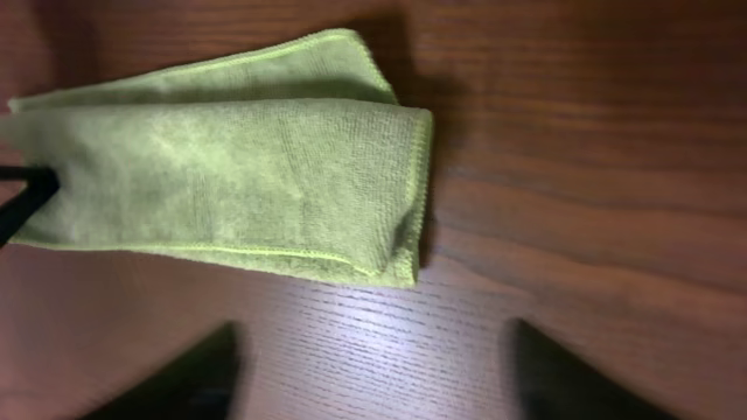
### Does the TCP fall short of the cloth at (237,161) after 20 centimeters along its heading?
Nope

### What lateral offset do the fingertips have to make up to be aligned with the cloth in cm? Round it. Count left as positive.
7

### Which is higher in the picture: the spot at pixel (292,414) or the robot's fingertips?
The robot's fingertips

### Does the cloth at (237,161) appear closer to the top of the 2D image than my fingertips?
Yep

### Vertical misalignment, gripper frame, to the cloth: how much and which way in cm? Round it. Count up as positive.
1

